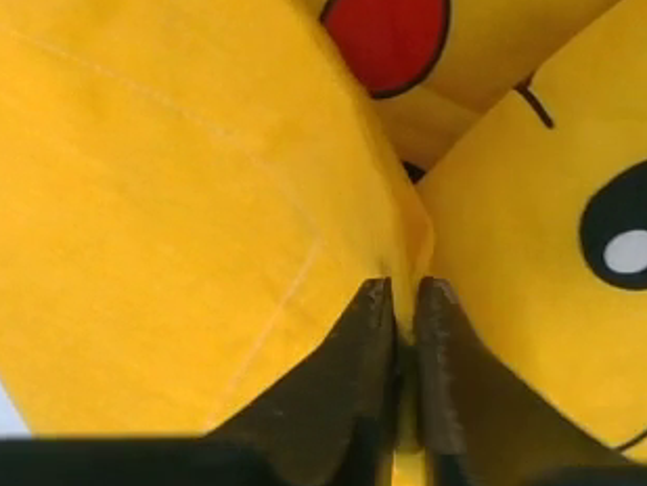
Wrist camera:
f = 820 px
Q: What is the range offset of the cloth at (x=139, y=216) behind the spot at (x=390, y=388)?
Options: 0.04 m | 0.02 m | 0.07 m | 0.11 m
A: 0.11 m
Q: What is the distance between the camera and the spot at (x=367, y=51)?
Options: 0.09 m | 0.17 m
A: 0.17 m
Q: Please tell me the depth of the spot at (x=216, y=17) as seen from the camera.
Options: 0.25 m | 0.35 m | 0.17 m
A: 0.17 m
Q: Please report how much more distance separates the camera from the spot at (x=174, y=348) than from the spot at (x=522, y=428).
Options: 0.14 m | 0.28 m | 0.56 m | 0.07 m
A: 0.14 m
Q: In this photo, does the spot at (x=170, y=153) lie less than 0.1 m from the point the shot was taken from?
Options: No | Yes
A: No
